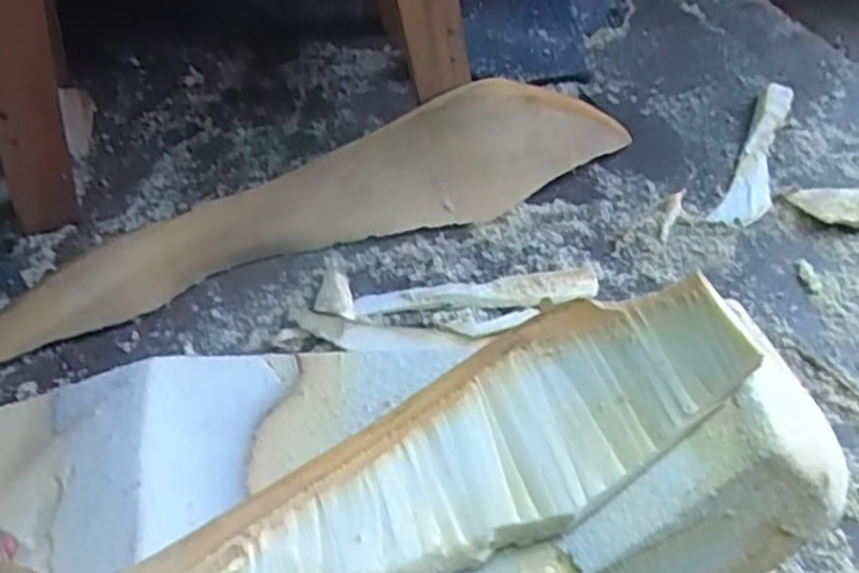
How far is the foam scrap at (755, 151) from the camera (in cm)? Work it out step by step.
Edges: (789, 87), (729, 224)
Physical span ≈ 16.1 cm
Span in pixels = √((789 − 729)² + (224 − 87)²) = 150 px
Focal length ≈ 750 px
Distance = focal length × physical span ÷ span in pixels = 750 × 16.1 ÷ 150 = 80.5 cm
